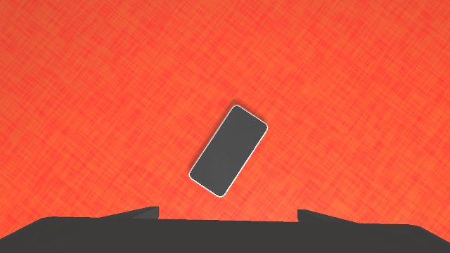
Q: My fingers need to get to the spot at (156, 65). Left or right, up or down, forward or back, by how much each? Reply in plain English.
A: Using the gripper's own axes, the move from the fingertips to the spot at (156, 65) is 129 mm left, 159 mm up and 269 mm forward.
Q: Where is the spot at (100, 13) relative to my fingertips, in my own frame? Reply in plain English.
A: Your fingertips get to the spot at (100, 13) if you move the hand 230 mm left, 253 mm up and 271 mm forward.
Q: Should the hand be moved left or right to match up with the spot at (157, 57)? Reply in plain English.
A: Measured against the claw, the spot at (157, 57) lies left.
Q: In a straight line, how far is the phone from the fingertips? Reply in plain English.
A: The separation between the fingertips and the phone measures 257 mm.
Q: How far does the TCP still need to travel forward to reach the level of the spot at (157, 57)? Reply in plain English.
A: In the gripper's forward direction, the gap from the tips to the spot at (157, 57) measures 270 mm.
